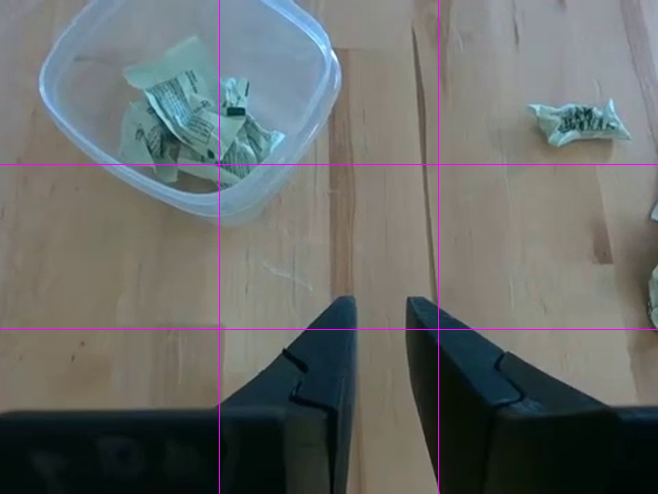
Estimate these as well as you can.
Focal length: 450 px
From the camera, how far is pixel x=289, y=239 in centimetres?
Approx. 19.4 centimetres
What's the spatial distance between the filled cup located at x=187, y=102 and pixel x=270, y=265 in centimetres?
Approx. 7.3 centimetres
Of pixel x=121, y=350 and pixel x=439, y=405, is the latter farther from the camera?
No
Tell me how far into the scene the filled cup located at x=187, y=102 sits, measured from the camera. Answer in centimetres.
Approx. 17.7 centimetres
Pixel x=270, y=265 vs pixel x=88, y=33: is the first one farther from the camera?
Yes
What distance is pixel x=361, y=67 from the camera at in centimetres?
Approx. 21.7 centimetres
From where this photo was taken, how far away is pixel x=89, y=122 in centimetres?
Approx. 18.6 centimetres
